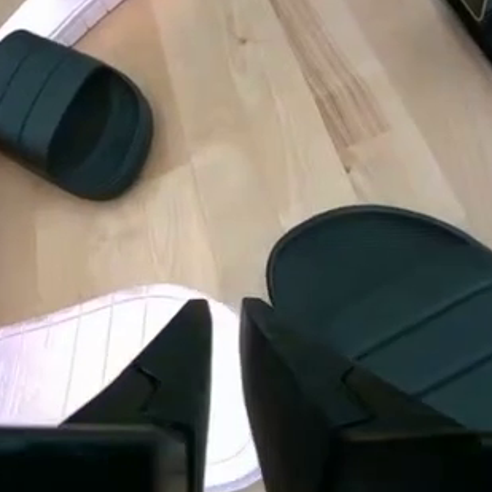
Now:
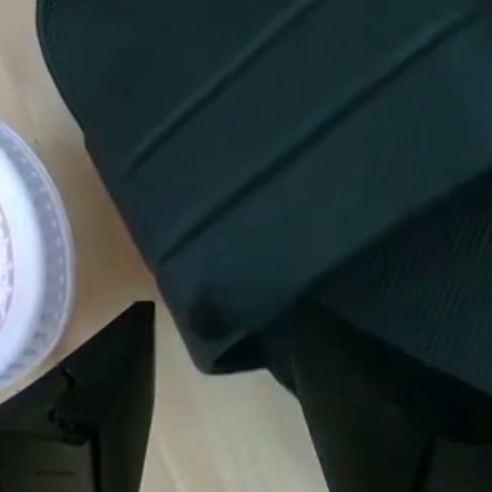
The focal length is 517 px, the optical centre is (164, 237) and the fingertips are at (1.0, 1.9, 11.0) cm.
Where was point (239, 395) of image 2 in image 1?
out of view
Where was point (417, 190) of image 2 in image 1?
out of view
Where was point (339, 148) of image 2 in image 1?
[473, 383]
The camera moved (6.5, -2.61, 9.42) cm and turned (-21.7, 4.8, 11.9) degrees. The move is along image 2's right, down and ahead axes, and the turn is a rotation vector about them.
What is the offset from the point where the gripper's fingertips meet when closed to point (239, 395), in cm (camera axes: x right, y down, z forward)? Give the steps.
Same point in image 1: out of view, so can't triangulate
Depth by eye ~ 18.1 cm
Right of the camera = (x - centre x) * depth / focal length = (239 - 164) * 18.1 / 517 = 2.6 cm
Down from the camera = (y - centre y) * depth / focal length = (395 - 237) * 18.1 / 517 = 5.5 cm
From the fingertips = (right, down, depth) - fingertips = (2.6, 5.5, 18.1) - (1.0, 1.9, 11.0) = (1.6, 3.6, 7.1) cm
Is that point where the fingertips would close? no
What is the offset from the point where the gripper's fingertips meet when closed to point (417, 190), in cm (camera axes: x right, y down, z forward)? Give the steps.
Same point in image 1: out of view, so can't triangulate
Depth by eye ~ 9.5 cm
Right of the camera = (x - centre x) * depth / focal length = (417 - 164) * 9.5 / 517 = 4.6 cm
Down from the camera = (y - centre y) * depth / focal length = (190 - 237) * 9.5 / 517 = -0.9 cm
From the fingertips = (right, down, depth) - fingertips = (4.6, -0.9, 9.5) - (1.0, 1.9, 11.0) = (3.6, -2.8, -1.5) cm
Is that point where the fingertips would close? no
